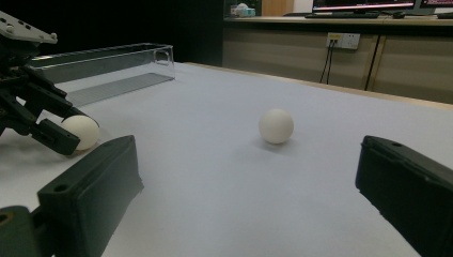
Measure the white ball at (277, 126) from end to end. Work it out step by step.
Actual span ≈ 3.7 cm
Opposite edges: (259, 126), (293, 126)
Span in the image = 293 − 259 = 34 px
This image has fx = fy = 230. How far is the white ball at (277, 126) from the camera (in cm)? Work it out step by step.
Distance from the camera = focal length × actual span ÷ span in the image = 230 × 3.7 ÷ 34 = 25.0 cm
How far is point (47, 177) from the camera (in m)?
0.229
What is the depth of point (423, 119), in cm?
31.7
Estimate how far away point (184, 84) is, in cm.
49.3
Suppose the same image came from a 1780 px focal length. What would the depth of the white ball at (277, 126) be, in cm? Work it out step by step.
Distance from the camera = focal length × actual span ÷ span in the image = 1780 × 3.7 ÷ 34 = 193.7 cm
